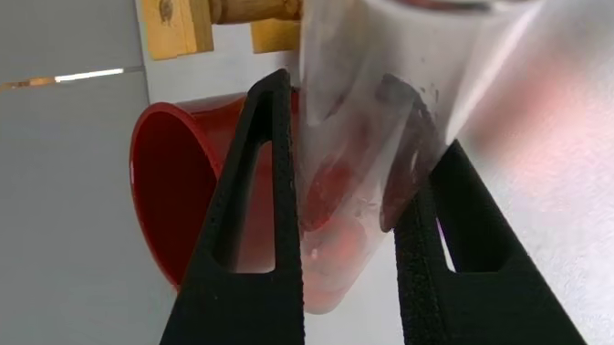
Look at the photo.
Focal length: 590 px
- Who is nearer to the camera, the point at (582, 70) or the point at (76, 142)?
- the point at (582, 70)
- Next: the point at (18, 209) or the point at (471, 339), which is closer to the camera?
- the point at (471, 339)
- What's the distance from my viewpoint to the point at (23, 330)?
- 0.394 metres
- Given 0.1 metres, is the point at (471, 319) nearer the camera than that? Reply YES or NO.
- YES
